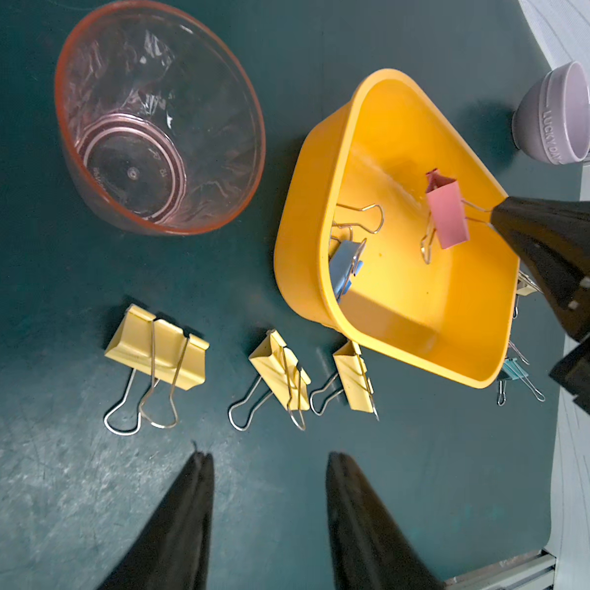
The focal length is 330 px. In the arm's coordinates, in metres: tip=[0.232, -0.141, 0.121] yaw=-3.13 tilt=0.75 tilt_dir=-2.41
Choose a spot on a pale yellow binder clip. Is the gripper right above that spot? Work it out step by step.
Pale yellow binder clip: pixel (150, 345)
Going straight down, the gripper lands at: (163, 385)
Offset right in the image ≈ -0.008 m
Offset up in the image ≈ 0.022 m
Image right, in the arm's axes = (cos(yaw), sin(yaw)) = (cos(-3.13), sin(-3.13)) = (-1.000, -0.012)
Image up, in the arm's axes = (-sin(yaw), cos(yaw)) = (0.012, -1.000)
Move = offset right × image right + offset up × image up = -0.008 × (-1.000, -0.012) + 0.022 × (0.012, -1.000) = (0.008, -0.022) m
Goal = tip + move = (0.232, -0.141) + (0.008, -0.022) = (0.240, -0.163) m
Length of the move = √(0.008² + (-0.022)²) = 0.023 m
Lined up (within 0.02 m)? 0.023 ≥ 0.02, so no
